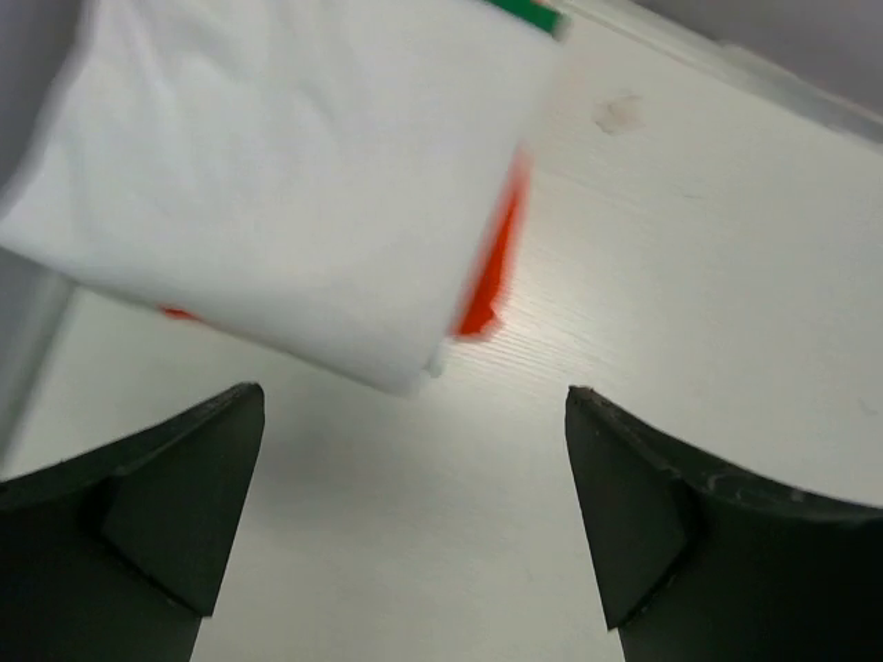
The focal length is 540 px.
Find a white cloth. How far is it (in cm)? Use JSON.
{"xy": [273, 168], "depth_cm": 28.3}
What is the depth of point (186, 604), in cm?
10.6
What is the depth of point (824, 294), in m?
0.363
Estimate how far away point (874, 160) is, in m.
0.366
